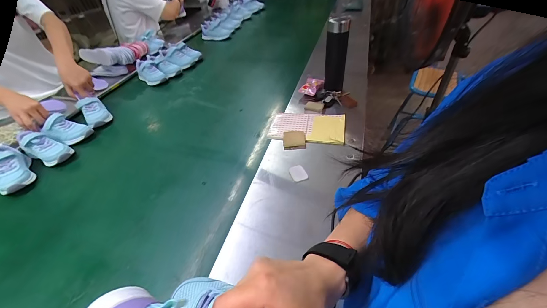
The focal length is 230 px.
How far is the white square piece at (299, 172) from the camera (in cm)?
56.0
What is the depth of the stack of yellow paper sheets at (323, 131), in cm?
66.2
